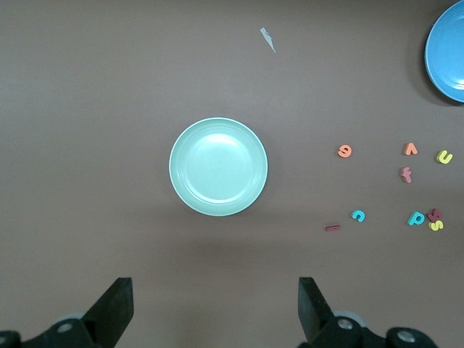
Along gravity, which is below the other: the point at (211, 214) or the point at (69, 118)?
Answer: The point at (69, 118) is lower.
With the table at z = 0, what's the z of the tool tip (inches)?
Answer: I'd estimate 16.9 inches.
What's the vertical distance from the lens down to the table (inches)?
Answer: The camera is at 23.0 inches.
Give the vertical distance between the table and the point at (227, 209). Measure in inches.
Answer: It's 0.7 inches up.
